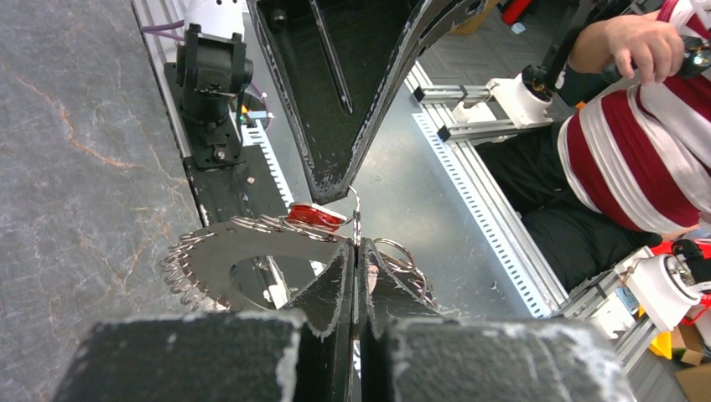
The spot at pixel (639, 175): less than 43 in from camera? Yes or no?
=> Yes.
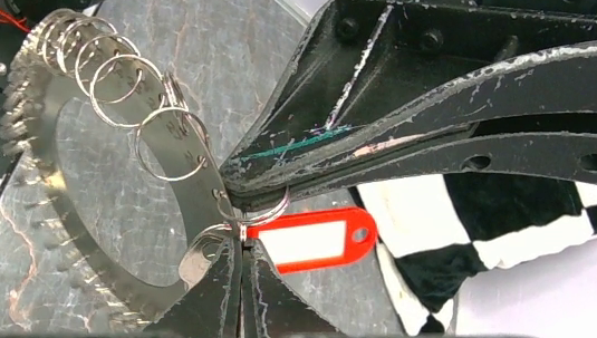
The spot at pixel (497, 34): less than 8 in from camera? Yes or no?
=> Yes.
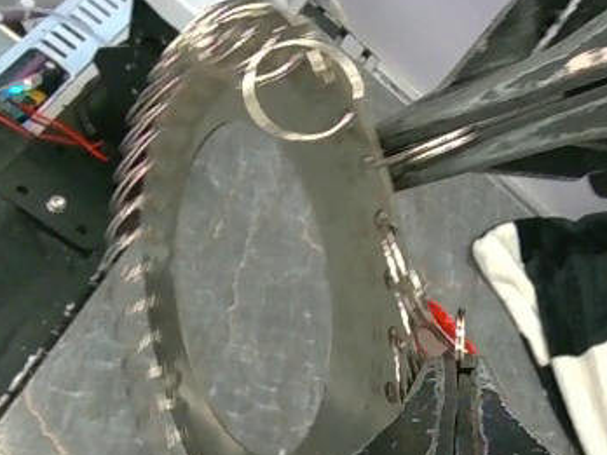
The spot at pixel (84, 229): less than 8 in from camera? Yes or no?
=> No.
